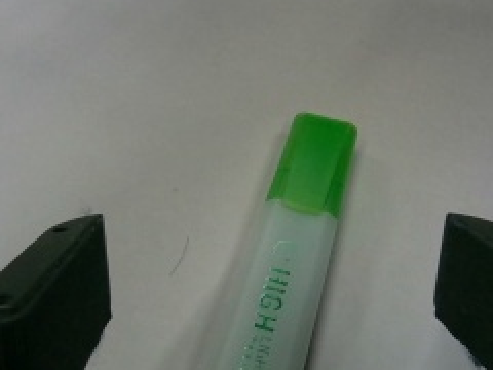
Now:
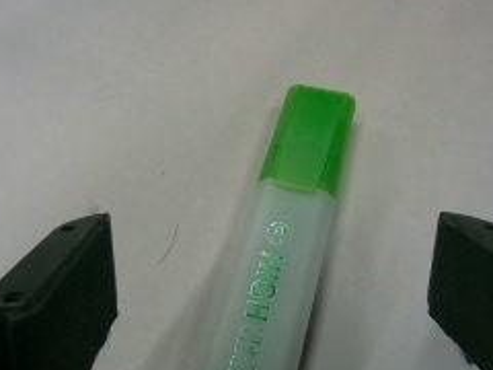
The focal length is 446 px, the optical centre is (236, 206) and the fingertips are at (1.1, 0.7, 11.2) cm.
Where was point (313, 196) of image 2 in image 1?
[317, 217]
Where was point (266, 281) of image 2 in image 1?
[273, 294]
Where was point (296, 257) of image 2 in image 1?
[301, 274]
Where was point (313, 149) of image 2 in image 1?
[318, 173]
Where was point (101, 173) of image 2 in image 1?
[114, 187]
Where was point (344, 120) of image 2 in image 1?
[347, 147]
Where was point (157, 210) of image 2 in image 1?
[168, 225]
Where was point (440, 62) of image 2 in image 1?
[435, 97]
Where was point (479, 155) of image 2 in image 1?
[471, 184]
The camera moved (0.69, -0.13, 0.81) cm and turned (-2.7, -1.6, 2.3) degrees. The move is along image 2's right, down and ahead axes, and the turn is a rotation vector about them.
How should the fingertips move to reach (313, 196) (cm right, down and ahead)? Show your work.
Match in image 1: (317, 217)
Lens distortion: small
With the camera's turn undone = (317, 217) rotated by (2.7, 1.6, -2.3) degrees = (330, 192)
Shift in x = 330 - 313 = 17 px
Pixels from centre = 330 - 236 = 94 px
Depth = (focal length × move right - pixels from centre × move ahead) / shift = (446 × 0.69 - 94 × 0.81) / 17 = (307.74 - 76.14) / 17 = 231.6 / 17 = 13.6 cm
Right of the camera = (x - centre x) × depth / focal length = (313 - 236) × 13.6 / 446 = 2.3 cm
Down from the camera = (y - centre y) × depth / focal length = (196 - 206) × 13.6 / 446 = -0.3 cm
From the fingertips = (right, down, depth) - fingertips = (2.3, -0.3, 13.6) - (1.1, 0.7, 11.2) = (1.2, -1.0, 2.4) cm
Is that point where the fingertips would close? no
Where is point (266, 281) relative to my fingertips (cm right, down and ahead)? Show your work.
Match in image 1: (273, 294)
Lens distortion: small
With the camera's turn undone = (273, 294) rotated by (2.7, 1.6, -2.3) degrees = (288, 271)
Shift in x = 288 - 266 = 22 px
Pixels from centre = 288 - 236 = 52 px
Depth = (focal length × move right - pixels from centre × move ahead) / shift = (446 × 0.69 - 52 × 0.81) / 22 = (307.74 - 42.12) / 22 = 265.62 / 22 = 12.1 cm
Right of the camera = (x - centre x) × depth / focal length = (266 - 236) × 12.1 / 446 = 0.8 cm
Down from the camera = (y - centre y) × depth / focal length = (281 - 206) × 12.1 / 446 = 2.0 cm
From the fingertips = (right, down, depth) - fingertips = (0.8, 2.0, 12.1) - (1.1, 0.7, 11.2) = (-0.3, 1.3, 0.9) cm
Is that point where the fingertips would close? maybe
